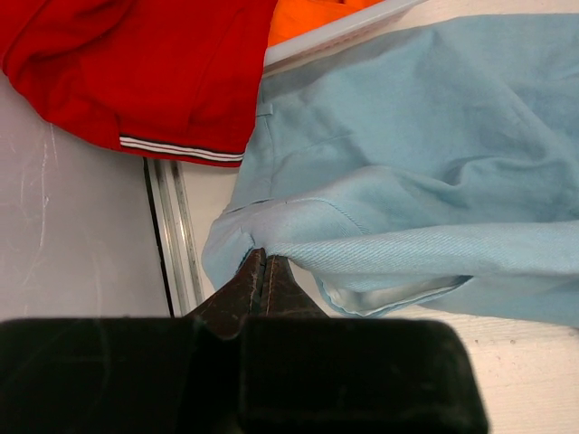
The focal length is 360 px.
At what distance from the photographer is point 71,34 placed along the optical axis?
0.878 ft

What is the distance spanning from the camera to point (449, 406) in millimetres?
29

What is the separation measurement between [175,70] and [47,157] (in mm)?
148

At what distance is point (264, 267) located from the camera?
124 millimetres

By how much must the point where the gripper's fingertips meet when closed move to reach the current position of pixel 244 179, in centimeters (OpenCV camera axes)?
(-3.8, -6.4, 26.0)

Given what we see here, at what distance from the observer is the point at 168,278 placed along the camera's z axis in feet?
1.56

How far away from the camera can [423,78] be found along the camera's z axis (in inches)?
14.55

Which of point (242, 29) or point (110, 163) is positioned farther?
point (110, 163)

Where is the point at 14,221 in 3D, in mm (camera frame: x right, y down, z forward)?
(-216, 1, 282)

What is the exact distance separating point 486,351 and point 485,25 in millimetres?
341

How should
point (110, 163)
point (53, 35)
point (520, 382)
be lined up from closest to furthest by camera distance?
point (53, 35) < point (520, 382) < point (110, 163)

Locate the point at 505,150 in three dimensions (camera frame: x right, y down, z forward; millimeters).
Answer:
(219, -69, 346)

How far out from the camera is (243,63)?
30.2 cm

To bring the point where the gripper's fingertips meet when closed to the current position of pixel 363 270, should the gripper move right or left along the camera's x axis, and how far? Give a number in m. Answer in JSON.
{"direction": "right", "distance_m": 0.041}

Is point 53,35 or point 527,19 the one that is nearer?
point 53,35

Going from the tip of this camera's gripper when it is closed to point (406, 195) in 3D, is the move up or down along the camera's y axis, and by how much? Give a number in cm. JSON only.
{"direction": "up", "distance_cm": 4.0}

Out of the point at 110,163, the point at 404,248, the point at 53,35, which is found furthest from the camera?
the point at 110,163

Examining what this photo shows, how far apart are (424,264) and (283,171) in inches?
9.76

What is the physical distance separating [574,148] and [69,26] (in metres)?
0.45

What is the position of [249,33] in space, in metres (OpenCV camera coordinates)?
(-0.029, -0.163, 0.308)

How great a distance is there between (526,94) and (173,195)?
41.2 cm

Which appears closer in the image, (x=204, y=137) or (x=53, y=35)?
(x=53, y=35)

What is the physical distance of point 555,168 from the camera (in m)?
0.33

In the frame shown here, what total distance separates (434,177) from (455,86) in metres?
0.10

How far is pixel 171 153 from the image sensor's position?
368 millimetres

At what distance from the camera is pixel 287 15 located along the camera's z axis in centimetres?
36.9

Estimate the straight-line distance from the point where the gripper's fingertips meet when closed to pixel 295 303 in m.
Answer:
0.06
